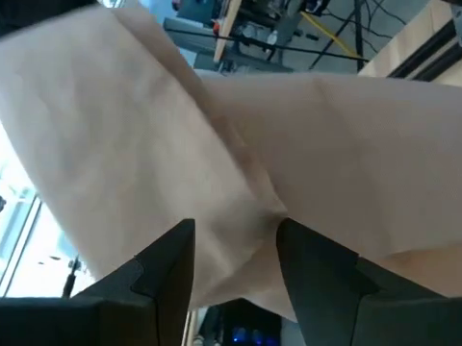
Input: Direction check: does moving the cloth seen at (234, 226) to the napkin seen at (95, 144) mean going left or right in the image?
Output: left
Input: Tell me whether the napkin seen at (95, 144) needs to go down or up in the image to reach the cloth seen at (234, 226).
Output: down
